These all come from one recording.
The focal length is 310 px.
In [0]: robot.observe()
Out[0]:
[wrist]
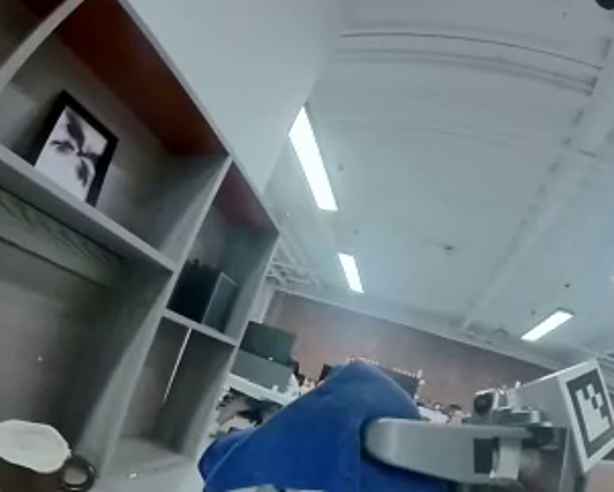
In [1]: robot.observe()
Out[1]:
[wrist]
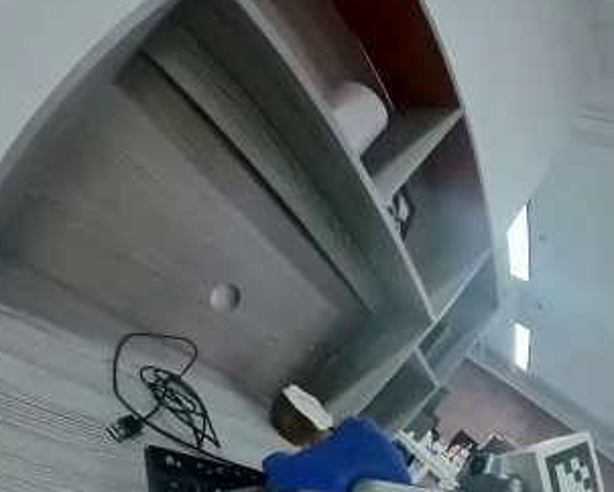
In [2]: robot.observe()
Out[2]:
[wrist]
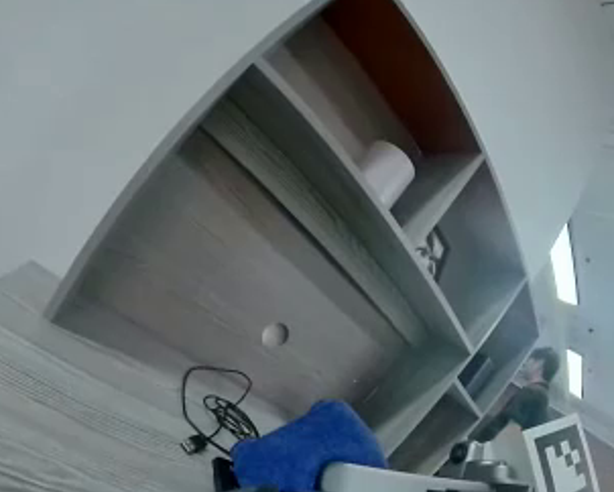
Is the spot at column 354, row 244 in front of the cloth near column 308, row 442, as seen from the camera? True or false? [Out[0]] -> False.
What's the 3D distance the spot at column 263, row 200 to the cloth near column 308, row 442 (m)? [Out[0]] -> 0.53 metres.
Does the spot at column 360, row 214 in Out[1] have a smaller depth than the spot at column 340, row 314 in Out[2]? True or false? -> True.
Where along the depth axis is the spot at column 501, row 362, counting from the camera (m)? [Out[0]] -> 4.21 metres.
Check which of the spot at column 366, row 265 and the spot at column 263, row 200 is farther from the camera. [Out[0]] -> The spot at column 366, row 265.
